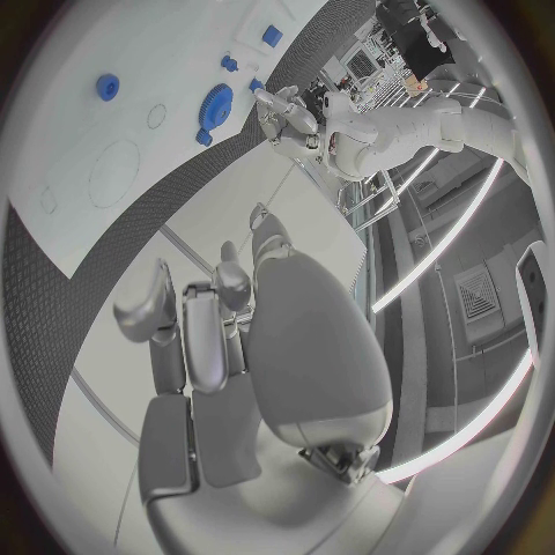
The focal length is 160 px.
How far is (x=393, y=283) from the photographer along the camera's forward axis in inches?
88.08

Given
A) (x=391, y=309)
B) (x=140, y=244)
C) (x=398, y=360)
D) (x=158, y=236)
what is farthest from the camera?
(x=391, y=309)

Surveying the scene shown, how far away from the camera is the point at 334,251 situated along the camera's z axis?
1.300 meters

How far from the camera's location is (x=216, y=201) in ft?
2.981

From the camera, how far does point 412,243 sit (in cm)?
234.7

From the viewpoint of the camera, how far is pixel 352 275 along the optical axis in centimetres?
140.0

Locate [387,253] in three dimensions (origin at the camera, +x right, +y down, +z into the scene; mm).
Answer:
(2287, -380, 2590)

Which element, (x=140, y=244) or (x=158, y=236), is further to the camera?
(x=158, y=236)

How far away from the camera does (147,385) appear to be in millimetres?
648

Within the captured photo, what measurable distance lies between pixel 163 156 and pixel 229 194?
0.863 m

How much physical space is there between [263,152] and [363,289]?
239.8 cm

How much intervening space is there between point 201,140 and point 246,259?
2.707 feet

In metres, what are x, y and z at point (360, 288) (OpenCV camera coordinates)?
(1.538, 0.151, 2.491)

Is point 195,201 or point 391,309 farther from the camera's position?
point 391,309

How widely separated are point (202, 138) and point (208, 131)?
0.043ft

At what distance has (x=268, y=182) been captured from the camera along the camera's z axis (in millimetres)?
1046

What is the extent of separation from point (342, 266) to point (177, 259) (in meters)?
1.308

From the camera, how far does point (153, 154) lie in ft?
0.415

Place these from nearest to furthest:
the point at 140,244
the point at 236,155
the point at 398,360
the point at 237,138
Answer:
the point at 140,244
the point at 237,138
the point at 236,155
the point at 398,360

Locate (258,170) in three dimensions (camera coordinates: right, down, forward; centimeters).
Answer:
(-9.8, -60.9, 101.0)

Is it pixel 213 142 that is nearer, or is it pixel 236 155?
pixel 213 142

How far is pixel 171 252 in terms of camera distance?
2.543 feet

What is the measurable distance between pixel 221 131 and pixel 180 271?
2.392 feet
